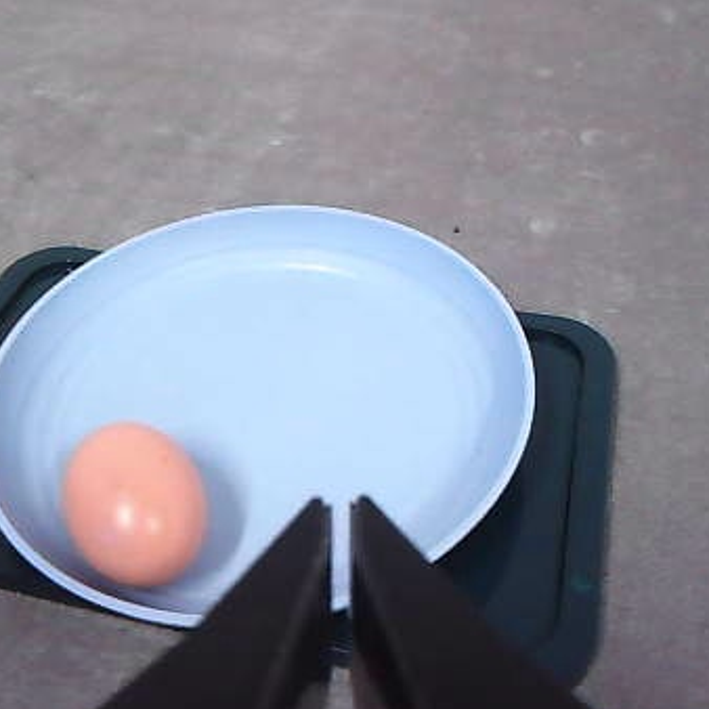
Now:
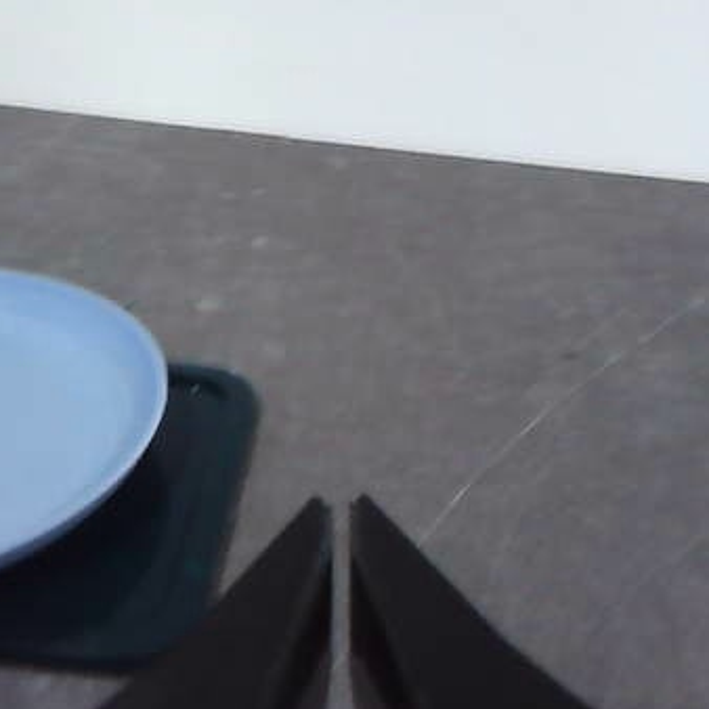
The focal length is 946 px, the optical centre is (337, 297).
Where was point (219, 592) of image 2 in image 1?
[606, 609]
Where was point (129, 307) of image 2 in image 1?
[457, 230]
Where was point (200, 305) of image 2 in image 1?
[534, 226]
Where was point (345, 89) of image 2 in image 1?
out of view
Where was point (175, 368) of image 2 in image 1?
[523, 323]
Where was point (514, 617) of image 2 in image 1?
out of view
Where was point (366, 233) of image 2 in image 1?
out of view
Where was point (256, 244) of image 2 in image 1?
[585, 139]
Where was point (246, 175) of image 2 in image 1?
[561, 41]
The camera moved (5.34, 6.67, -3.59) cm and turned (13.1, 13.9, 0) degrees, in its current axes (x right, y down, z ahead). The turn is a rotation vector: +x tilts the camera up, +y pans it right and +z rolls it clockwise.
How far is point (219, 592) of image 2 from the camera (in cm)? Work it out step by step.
Same point in image 1: (606, 609)
Lens distortion: small
With the camera's turn undone = (606, 609) rotated by (-13.1, -13.9, 0) degrees = (384, 855)
Disparity in y = 855 - 592 = 263 px
Pixels from centre = 855 - 297 = 558 px
Depth = (focal length * move down - pixels from centre * move ahead) / disparity = (946 * 6.67 - 558 * (-3.59)) / 263 = (6309.82 - (-2003.22)) / 263 = 8313.04 / 263 = 31.6 cm
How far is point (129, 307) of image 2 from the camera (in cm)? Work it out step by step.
Same point in image 1: (457, 230)
Lens distortion: small
With the camera's turn undone = (457, 230) rotated by (-13.1, -13.9, 0) degrees = (225, 449)
Disparity in y = 449 - 307 = 142 px
Pixels from centre = 449 - 297 = 152 px
Depth = (focal length * move down - pixels from centre * move ahead) / disparity = (946 * 6.67 - 152 * (-3.59)) / 142 = (6309.82 - (-545.68)) / 142 = 6855.5 / 142 = 48.3 cm
